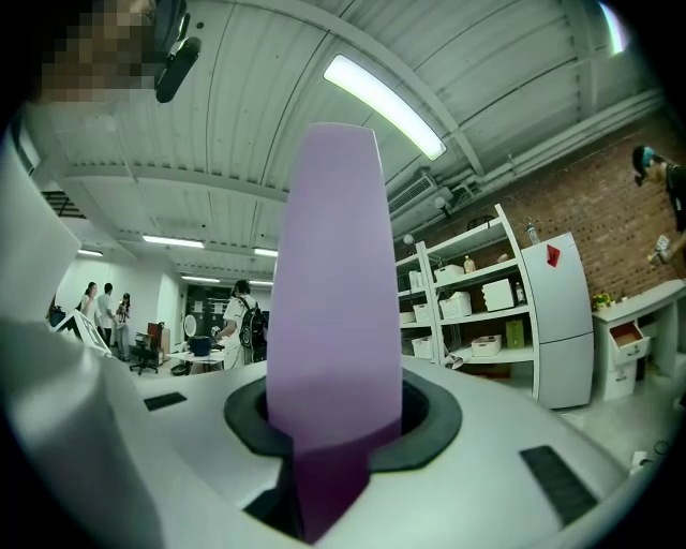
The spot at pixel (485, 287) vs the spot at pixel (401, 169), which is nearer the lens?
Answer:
The spot at pixel (485, 287)
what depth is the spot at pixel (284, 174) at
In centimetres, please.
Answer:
187 cm
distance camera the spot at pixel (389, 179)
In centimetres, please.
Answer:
209 cm
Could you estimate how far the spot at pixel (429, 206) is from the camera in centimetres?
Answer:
214 cm
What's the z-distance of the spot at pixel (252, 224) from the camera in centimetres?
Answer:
285 cm
